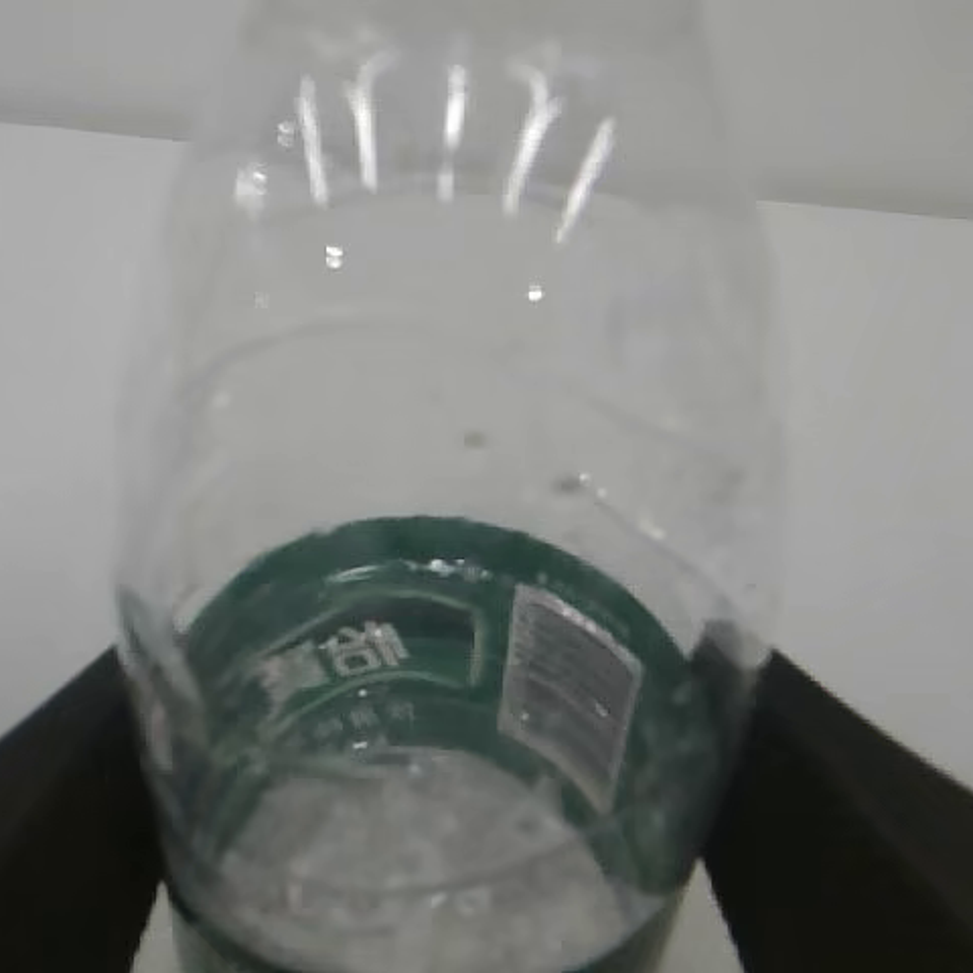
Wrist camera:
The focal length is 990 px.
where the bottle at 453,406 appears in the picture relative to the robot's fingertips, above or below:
above
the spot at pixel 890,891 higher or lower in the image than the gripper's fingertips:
lower
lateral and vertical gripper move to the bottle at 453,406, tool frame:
right by 1.1 cm / down by 3.4 cm
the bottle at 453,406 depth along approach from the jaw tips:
16.7 cm
